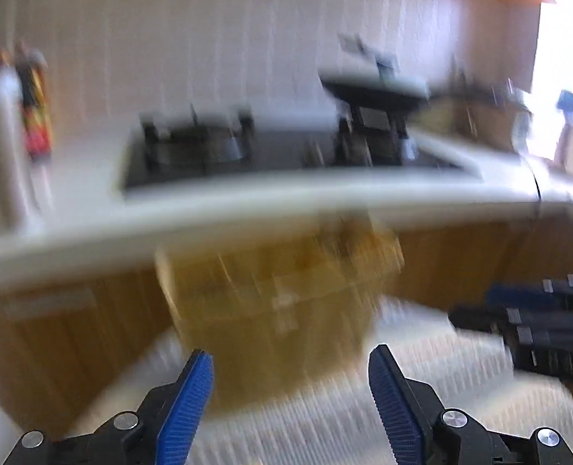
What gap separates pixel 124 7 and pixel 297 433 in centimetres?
95.0

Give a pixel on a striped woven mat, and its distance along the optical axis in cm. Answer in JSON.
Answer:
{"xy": [347, 434], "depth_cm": 25.8}

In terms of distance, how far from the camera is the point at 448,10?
94.5 cm

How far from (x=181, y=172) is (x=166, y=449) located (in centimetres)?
47.8

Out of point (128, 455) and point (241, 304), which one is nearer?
point (128, 455)

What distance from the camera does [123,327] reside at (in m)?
0.410

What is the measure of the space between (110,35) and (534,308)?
963 mm

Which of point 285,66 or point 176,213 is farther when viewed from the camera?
point 285,66

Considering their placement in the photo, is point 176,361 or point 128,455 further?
point 176,361

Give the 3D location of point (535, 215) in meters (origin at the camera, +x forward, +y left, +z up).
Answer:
(0.676, -0.622, 0.063)

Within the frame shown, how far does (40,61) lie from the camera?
55.5 cm

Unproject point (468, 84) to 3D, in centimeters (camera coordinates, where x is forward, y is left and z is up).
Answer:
(112.8, -72.4, 62.2)

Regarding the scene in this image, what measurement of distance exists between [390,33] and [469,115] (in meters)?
0.409

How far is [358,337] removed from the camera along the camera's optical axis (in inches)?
11.64

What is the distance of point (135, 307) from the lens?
403 mm

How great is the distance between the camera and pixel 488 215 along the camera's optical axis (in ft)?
1.939

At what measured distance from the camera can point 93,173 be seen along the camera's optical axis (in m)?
0.502

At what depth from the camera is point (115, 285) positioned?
376 mm
